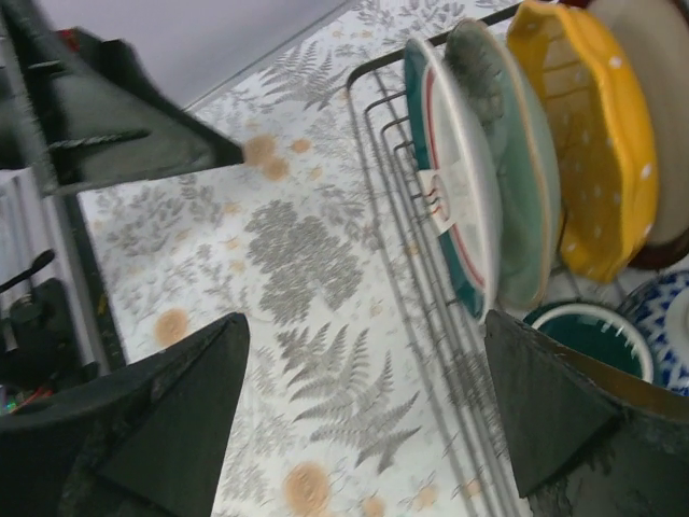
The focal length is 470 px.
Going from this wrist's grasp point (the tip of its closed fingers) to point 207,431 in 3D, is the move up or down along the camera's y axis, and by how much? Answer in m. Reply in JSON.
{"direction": "down", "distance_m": 0.021}

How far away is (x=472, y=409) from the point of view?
14.28 inches

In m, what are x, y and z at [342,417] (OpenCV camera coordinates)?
(-0.001, 0.134, 0.392)

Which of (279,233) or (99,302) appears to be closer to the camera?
(279,233)

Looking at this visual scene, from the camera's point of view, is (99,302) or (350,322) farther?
(99,302)

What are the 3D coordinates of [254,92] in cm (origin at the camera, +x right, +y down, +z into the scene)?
(-11.3, -21.0, 59.6)

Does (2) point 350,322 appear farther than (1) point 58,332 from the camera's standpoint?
No

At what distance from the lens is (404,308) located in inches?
16.36

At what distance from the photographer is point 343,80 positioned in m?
0.556

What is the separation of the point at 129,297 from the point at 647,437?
21.03 inches

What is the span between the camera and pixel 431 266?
16.69 inches

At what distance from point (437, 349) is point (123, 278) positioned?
0.360 metres

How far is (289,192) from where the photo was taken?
510mm

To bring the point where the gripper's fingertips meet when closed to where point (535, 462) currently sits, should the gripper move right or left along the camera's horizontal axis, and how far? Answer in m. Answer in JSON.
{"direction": "right", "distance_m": 0.036}

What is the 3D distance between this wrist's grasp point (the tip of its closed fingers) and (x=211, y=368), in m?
0.052

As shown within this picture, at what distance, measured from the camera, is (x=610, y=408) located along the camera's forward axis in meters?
0.070

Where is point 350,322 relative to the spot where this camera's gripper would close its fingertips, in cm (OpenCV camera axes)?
(-0.1, 3.9, 27.7)

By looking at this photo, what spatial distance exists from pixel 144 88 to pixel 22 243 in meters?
0.392

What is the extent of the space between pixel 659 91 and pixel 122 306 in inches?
20.30

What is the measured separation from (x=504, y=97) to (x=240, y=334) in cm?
18.9

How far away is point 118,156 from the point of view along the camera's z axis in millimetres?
254

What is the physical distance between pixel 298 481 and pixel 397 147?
0.332 meters

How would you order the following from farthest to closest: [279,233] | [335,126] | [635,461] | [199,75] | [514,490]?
[199,75] > [335,126] > [279,233] > [514,490] > [635,461]

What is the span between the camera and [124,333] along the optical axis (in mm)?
500

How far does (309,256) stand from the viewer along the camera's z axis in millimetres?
469

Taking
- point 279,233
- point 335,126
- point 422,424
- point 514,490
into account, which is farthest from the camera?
point 335,126

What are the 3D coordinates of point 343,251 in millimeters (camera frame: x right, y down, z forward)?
(0, -7, 459)
